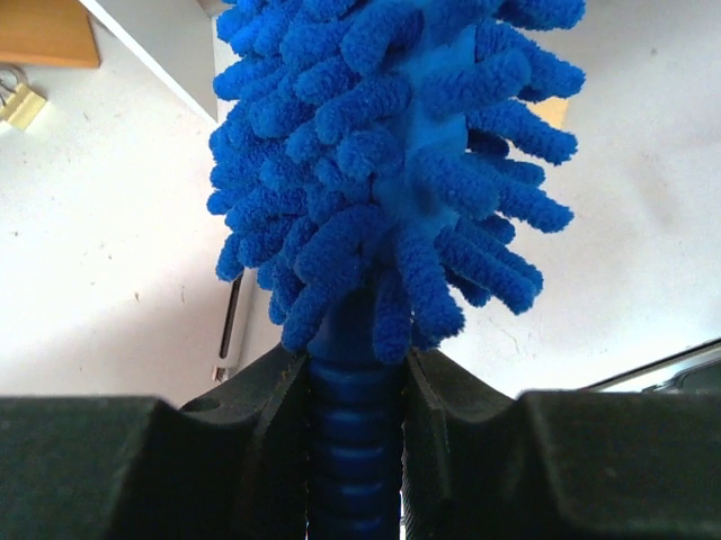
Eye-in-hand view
### depth from camera for the surface at (305, 379)
A rough figure will do. Answer in a sentence.
Measured from the camera, the surface at (305, 379) is 4 in away.

### Which of these two is further from the camera: the surface at (220, 374), the surface at (379, 38)? Answer in a sentence.
Of the surface at (220, 374) and the surface at (379, 38), the one with the larger depth is the surface at (220, 374).

### Looking from the camera, how much further away is the surface at (247, 95) than the surface at (128, 473)? A rough figure will do. Answer in a sentence.
The front-to-back separation from the surface at (128, 473) back to the surface at (247, 95) is 3 in.

### Estimate the camera's range to the surface at (320, 26). A rough figure will do. Answer in a sentence.
The surface at (320, 26) appears at a camera distance of 4 in.

### Tell me the distance from the viewpoint to the surface at (678, 54). A rough figure will do. Answer in a sentence.
In this image, the depth of the surface at (678, 54) is roughly 16 in.

